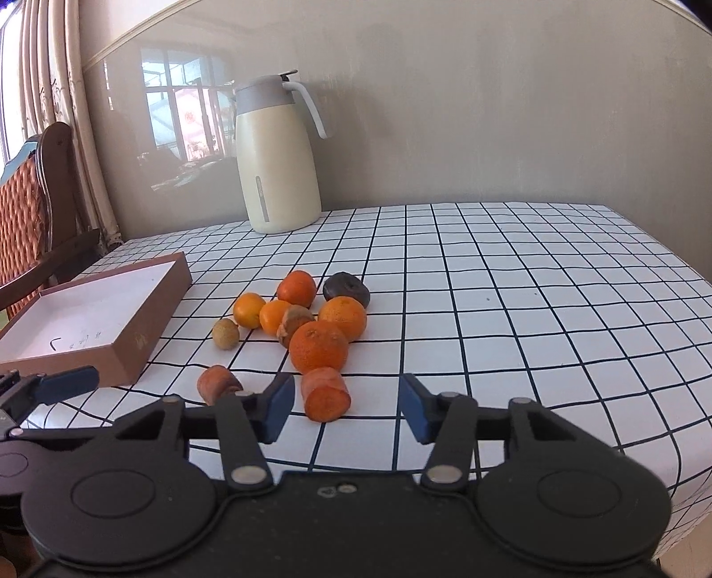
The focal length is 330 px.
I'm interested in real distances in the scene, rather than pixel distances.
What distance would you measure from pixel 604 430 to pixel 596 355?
7.6 cm

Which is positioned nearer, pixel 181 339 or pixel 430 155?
pixel 181 339

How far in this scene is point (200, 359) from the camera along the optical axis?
278 mm

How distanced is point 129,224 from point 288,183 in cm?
56.3

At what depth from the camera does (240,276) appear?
42.1cm

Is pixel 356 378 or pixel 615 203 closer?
pixel 356 378

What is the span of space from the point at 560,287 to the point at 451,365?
0.553ft

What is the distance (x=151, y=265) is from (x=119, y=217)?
53.4cm

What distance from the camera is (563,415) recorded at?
0.564 feet

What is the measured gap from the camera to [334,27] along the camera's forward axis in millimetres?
459

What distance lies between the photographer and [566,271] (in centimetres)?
32.0

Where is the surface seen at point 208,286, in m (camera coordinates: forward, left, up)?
(0.410, 0.184, 0.022)

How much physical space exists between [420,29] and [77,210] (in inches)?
36.68

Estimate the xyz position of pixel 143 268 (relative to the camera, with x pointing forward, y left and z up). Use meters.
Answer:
(0.408, 0.293, 0.050)

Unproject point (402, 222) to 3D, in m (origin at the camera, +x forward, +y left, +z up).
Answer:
(0.513, -0.085, 0.129)

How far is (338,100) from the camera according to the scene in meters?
0.537

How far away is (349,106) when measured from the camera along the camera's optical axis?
54.0 centimetres

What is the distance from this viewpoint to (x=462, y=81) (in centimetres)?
47.8

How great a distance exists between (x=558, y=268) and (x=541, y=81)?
40.5 cm

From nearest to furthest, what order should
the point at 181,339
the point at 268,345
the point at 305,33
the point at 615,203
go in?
the point at 268,345 → the point at 181,339 → the point at 305,33 → the point at 615,203

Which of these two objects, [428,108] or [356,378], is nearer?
[356,378]

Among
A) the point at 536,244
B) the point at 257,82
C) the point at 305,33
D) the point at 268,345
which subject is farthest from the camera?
the point at 305,33

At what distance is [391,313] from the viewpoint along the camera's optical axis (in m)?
0.302
